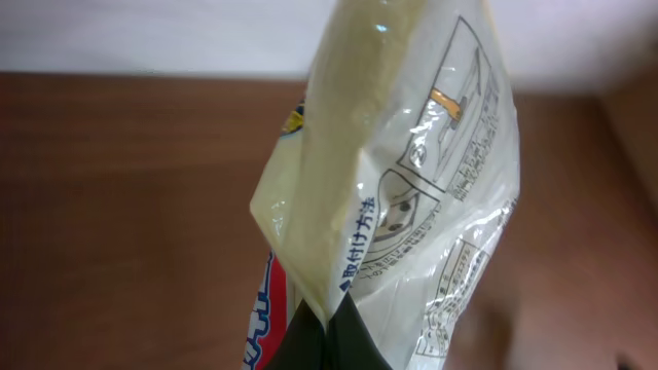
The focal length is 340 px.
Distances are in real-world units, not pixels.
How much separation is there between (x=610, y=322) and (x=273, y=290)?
2.943ft

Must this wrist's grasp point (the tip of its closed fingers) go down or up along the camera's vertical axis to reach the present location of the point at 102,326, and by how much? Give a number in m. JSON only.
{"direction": "down", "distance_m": 0.129}

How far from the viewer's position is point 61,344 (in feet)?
1.190

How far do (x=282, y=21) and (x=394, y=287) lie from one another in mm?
436

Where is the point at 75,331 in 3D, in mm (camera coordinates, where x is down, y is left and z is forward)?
(164, 286, 371)

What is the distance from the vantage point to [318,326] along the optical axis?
0.239 ft

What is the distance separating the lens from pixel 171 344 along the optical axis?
40.1 centimetres

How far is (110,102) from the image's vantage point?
0.470 meters

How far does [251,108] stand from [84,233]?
29.3 cm

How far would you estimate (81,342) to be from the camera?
37.0 centimetres

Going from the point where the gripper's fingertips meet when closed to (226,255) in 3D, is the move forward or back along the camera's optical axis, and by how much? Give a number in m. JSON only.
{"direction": "forward", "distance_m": 0.365}

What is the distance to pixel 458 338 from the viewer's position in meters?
0.550

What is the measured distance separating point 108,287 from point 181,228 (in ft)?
0.346

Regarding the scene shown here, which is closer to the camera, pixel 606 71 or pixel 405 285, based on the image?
pixel 405 285

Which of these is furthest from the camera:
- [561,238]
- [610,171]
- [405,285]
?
[610,171]

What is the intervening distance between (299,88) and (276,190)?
1.756 ft

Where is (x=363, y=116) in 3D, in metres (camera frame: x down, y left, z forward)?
(-0.019, -0.009, 0.094)

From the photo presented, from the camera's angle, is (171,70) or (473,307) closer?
(171,70)

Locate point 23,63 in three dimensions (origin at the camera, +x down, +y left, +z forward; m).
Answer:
(-0.160, 0.400, 0.431)

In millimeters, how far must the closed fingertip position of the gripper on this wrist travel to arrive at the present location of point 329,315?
18

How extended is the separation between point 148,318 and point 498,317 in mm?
563

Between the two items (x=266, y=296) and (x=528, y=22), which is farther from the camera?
(x=528, y=22)

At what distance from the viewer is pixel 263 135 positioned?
1.788 ft

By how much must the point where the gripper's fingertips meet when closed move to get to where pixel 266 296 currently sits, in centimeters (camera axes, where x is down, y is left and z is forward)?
(0.0, 1.8, 0.5)

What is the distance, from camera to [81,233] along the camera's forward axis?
405 millimetres

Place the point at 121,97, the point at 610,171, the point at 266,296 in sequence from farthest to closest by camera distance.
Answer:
the point at 610,171 > the point at 121,97 > the point at 266,296

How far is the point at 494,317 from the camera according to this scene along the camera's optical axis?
593mm
